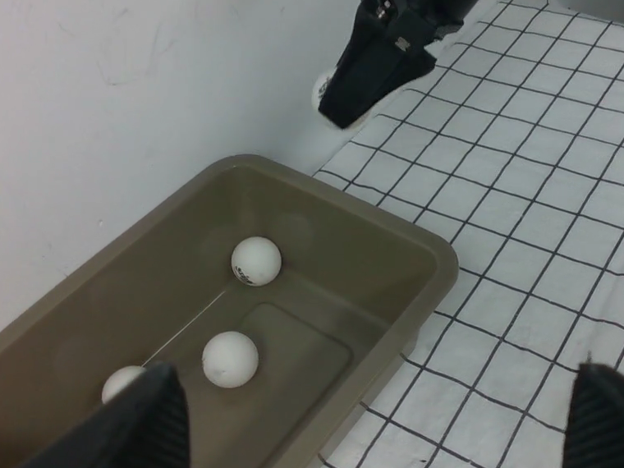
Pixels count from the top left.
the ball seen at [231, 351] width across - 4 centimetres.
